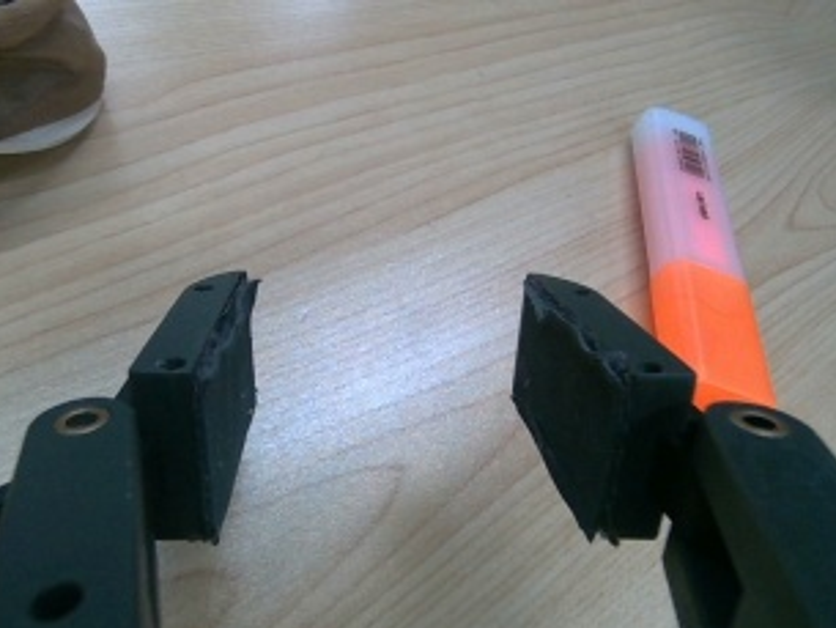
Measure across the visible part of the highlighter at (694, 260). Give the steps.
Physical size: about 2.4 cm
Endpoints: (652, 271), (734, 251)
Size in pixels = sqrt((734 - 652)^2 + (271 - 251)^2) = 84 px
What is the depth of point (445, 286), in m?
0.155
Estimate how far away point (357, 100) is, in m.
0.191
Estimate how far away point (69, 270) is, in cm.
13.2
